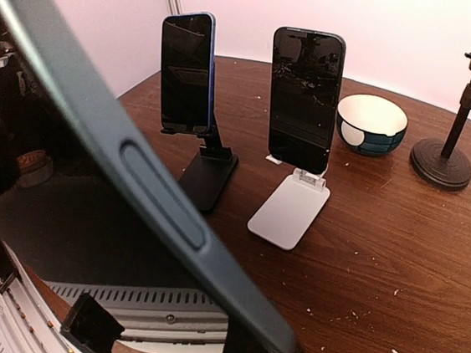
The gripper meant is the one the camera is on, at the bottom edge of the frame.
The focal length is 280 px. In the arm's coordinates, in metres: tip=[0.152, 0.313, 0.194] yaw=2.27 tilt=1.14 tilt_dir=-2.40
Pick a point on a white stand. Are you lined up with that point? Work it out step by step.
White stand: at (288, 213)
Spot straight below the gripper: (262, 350)
Error right in the image: about 0.017 m
Error up in the image: about 0.202 m
Image right, in the arm's axes = (cos(yaw), sin(yaw)) = (cos(2.27), sin(2.27)) = (-0.644, 0.765)
Image up, in the arm's axes = (-sin(yaw), cos(yaw)) = (-0.765, -0.644)
Move = error right * image right + error up * image up = 0.017 * (-0.644, 0.765) + 0.202 * (-0.765, -0.644) = (-0.165, -0.117) m
New position = tip + move = (0.152, 0.313) + (-0.165, -0.117) = (-0.013, 0.196) m
Length of the move = sqrt((-0.165)^2 + (-0.117)^2) = 0.202 m
Lined up (within 0.02 m)? 0.202 >= 0.02, so no
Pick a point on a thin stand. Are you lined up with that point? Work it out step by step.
Thin stand: at (204, 180)
Spot straight below the gripper: (262, 350)
Error right in the image: about -0.098 m
Error up in the image: about 0.269 m
Image right, in the arm's axes = (cos(yaw), sin(yaw)) = (cos(2.27), sin(2.27)) = (-0.644, 0.765)
Image up, in the arm's axes = (-sin(yaw), cos(yaw)) = (-0.765, -0.644)
Move = error right * image right + error up * image up = -0.098 * (-0.644, 0.765) + 0.269 * (-0.765, -0.644) = (-0.143, -0.248) m
New position = tip + move = (0.152, 0.313) + (-0.143, -0.248) = (0.009, 0.065) m
Length of the move = sqrt((-0.143)^2 + (-0.248)^2) = 0.286 m
Lined up (within 0.02 m)? 0.286 >= 0.02, so no
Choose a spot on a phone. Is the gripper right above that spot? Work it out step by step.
Phone: at (308, 58)
Spot straight below the gripper: (262, 350)
Error right in the image: about 0.046 m
Error up in the image: about 0.230 m
Image right, in the arm's axes = (cos(yaw), sin(yaw)) = (cos(2.27), sin(2.27)) = (-0.644, 0.765)
Image up, in the arm's axes = (-sin(yaw), cos(yaw)) = (-0.765, -0.644)
Move = error right * image right + error up * image up = 0.046 * (-0.644, 0.765) + 0.230 * (-0.765, -0.644) = (-0.206, -0.113) m
New position = tip + move = (0.152, 0.313) + (-0.206, -0.113) = (-0.054, 0.200) m
Length of the move = sqrt((-0.206)^2 + (-0.113)^2) = 0.235 m
Lined up (within 0.02 m)? 0.235 >= 0.02, so no
